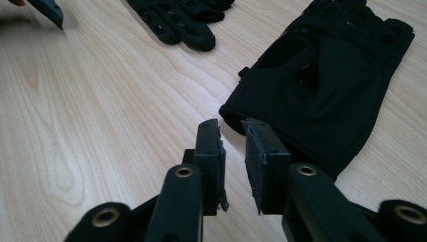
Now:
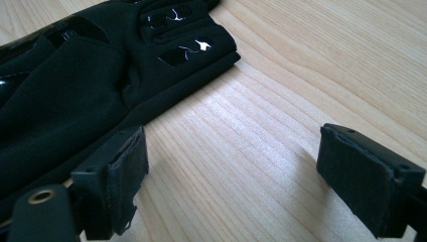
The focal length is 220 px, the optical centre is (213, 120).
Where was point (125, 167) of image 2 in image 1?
on the gripper
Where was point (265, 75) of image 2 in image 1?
hidden
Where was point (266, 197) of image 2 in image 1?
out of view
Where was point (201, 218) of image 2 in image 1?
out of view
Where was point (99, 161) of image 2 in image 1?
on the gripper
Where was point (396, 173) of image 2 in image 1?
on the gripper
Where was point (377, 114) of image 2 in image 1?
out of view
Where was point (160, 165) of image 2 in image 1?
out of view
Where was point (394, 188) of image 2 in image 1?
on the gripper
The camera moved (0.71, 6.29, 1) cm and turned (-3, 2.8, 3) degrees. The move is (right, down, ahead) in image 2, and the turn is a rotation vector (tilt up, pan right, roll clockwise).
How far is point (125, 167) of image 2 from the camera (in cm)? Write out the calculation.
Same point in image 1: it moves with the camera, so can't triangulate
Depth ≈ 6.9 cm
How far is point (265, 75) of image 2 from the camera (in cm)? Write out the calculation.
Same point in image 1: hidden, so can't triangulate
Depth ≈ 13.0 cm
